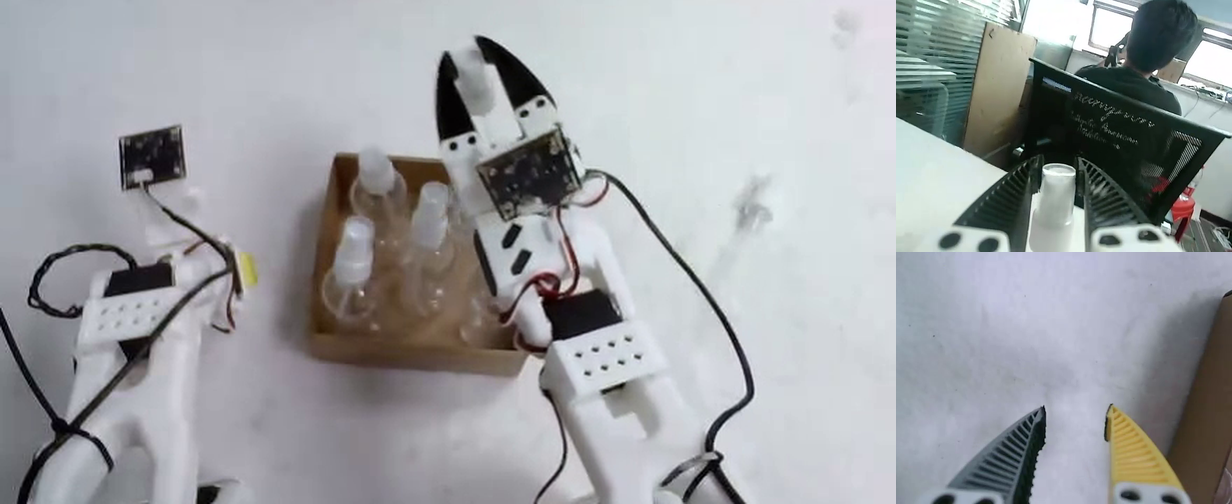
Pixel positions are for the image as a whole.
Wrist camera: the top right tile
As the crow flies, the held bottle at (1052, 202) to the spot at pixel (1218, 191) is 93.5 inches.
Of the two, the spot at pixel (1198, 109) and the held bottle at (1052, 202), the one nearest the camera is the held bottle at (1052, 202).
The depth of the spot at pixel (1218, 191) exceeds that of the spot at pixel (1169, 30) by 54.8 inches.
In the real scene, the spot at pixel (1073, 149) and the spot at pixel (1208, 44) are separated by 69.6 inches, point to point.
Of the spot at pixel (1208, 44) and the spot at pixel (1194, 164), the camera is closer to the spot at pixel (1194, 164).
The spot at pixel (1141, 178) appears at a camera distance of 25.6 inches.
